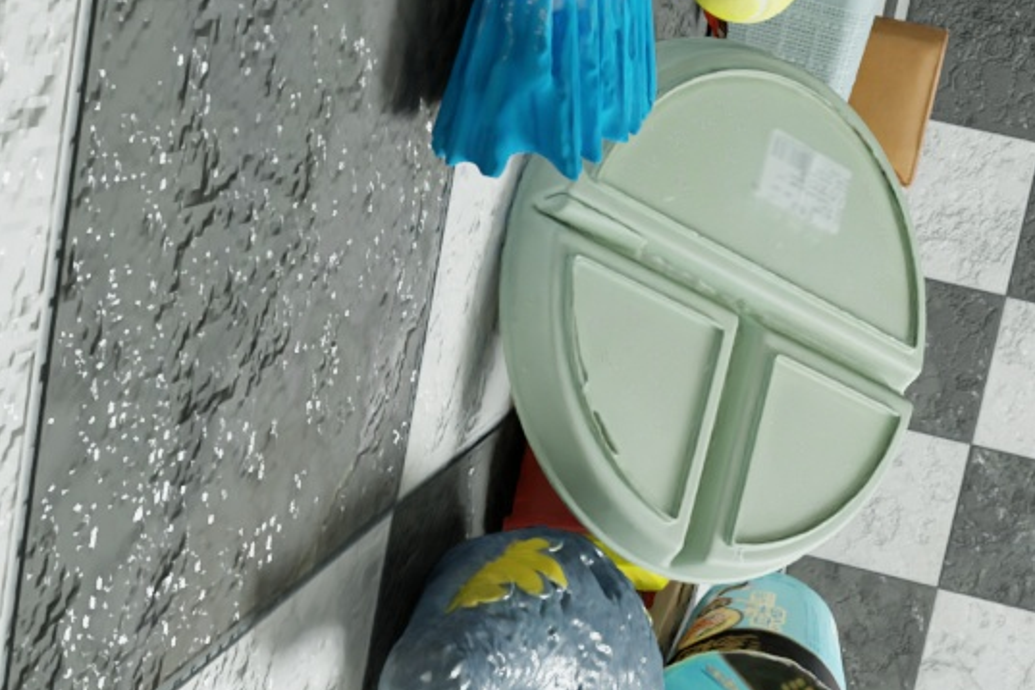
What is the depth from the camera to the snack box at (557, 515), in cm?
79.5
